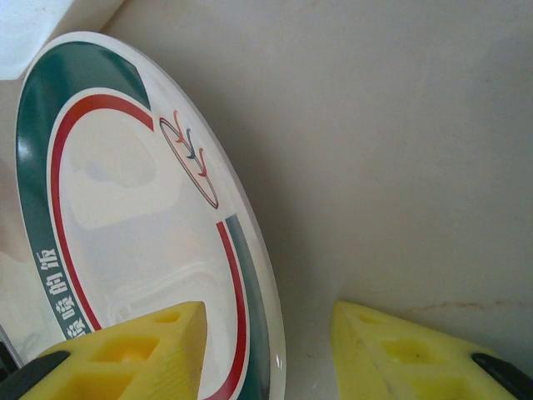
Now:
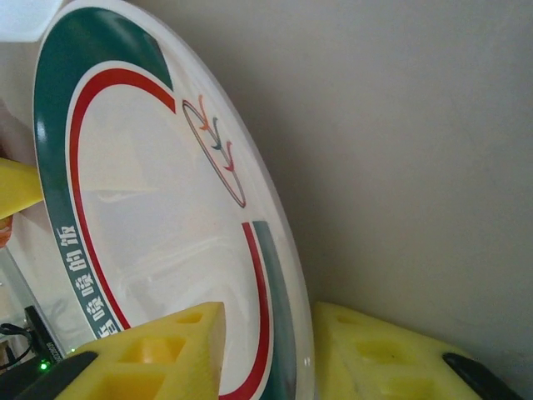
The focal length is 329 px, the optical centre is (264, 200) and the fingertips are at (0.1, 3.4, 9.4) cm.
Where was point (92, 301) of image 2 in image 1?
[73, 323]
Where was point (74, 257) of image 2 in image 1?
[54, 281]
